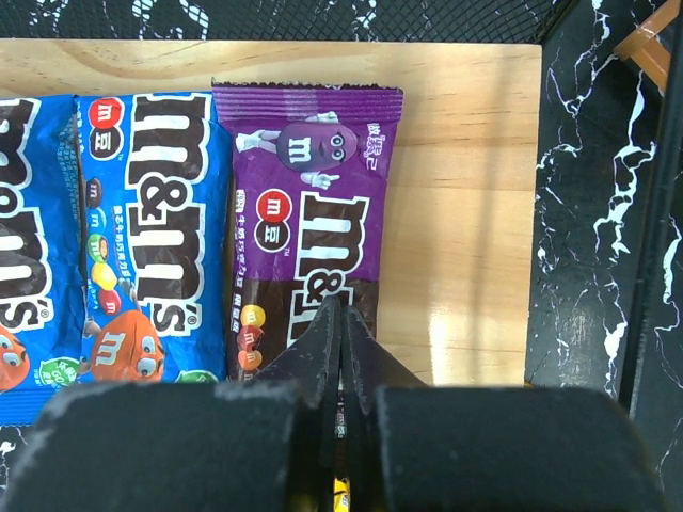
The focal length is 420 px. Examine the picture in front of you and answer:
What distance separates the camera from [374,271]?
14.0cm

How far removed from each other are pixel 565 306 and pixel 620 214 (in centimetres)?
8.0

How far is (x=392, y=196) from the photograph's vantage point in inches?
6.18

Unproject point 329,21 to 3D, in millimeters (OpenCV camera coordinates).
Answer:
(-13, -186, 323)

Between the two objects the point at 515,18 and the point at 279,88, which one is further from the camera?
the point at 515,18

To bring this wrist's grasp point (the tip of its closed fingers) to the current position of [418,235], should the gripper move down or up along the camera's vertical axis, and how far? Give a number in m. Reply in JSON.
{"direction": "up", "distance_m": 0.029}

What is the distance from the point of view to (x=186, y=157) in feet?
0.46

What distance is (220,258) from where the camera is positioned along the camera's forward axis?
14.7 centimetres

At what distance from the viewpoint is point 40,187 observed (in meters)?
0.14

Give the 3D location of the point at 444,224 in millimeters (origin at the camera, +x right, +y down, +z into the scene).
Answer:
(37, -13, 155)

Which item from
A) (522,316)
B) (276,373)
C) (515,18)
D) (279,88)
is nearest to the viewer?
(276,373)

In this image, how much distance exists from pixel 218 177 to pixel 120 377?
77mm

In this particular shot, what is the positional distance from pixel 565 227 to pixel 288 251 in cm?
25.6

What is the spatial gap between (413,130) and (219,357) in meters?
0.11

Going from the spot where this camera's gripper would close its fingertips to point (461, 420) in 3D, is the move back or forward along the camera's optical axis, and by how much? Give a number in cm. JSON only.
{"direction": "back", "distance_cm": 11.7}

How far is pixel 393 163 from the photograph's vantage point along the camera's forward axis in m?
0.16

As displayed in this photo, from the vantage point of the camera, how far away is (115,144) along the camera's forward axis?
143 mm

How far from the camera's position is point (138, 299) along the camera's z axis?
0.467 feet

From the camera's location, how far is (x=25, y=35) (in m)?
0.34

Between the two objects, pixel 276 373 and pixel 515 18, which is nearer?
pixel 276 373

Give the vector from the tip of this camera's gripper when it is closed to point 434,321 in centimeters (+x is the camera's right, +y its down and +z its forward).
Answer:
(3.5, 0.3, 0.7)

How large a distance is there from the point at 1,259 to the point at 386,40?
28.8 centimetres

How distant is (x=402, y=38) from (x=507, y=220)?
0.23 meters

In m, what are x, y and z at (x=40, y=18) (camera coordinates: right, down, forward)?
(-0.253, -0.200, 0.343)

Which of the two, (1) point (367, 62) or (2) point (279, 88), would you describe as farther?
(1) point (367, 62)

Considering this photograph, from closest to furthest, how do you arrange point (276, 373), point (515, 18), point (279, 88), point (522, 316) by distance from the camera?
point (276, 373) < point (279, 88) < point (522, 316) < point (515, 18)

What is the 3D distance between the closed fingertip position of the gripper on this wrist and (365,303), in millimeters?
14
